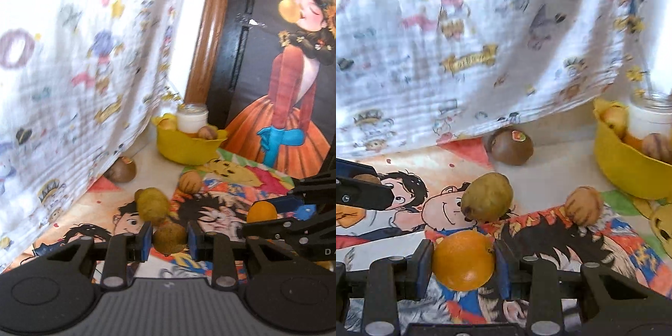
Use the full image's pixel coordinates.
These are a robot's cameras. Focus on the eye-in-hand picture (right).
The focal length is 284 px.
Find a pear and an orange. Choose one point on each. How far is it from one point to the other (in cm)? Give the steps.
Pear: pixel (487, 197), depth ~ 32.0 cm
Orange: pixel (462, 260), depth ~ 12.4 cm
Offset in the image plane ~ 3.2 cm
Depth offset = 32.0 - 12.4 = 19.6 cm
Straight-line distance = sqrt(offset in the image plane**2 + depth offset**2) = sqrt(3.2**2 + 19.6**2) = 19.9 cm
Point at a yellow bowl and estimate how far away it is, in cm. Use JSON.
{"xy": [638, 167], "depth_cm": 34.6}
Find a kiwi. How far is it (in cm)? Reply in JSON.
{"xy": [513, 146], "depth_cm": 41.9}
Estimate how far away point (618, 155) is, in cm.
36.8
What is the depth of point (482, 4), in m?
0.273
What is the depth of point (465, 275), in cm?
12.3
